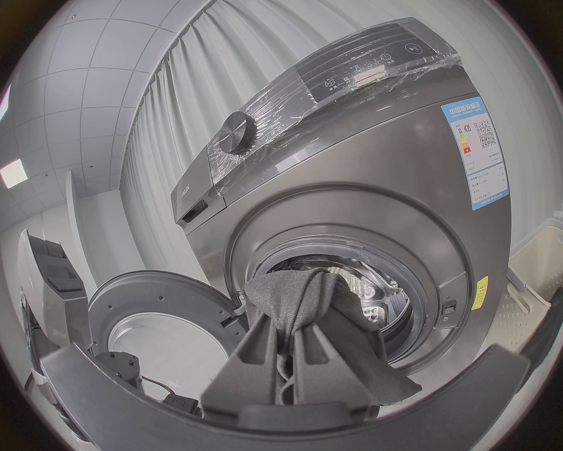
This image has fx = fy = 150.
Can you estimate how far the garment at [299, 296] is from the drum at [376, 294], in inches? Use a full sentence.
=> Going straight from the drum at [376, 294] to the garment at [299, 296] covers 22.8 inches.
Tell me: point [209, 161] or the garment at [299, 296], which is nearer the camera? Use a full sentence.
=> Of point [209, 161] and the garment at [299, 296], the shallower in depth is the garment at [299, 296].
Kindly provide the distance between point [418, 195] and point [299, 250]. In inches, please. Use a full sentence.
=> A string stretched from point [418, 195] to point [299, 250] would measure 6.4 inches.
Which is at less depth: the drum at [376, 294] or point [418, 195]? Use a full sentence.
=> Between the drum at [376, 294] and point [418, 195], the one that comes first in depth is point [418, 195].
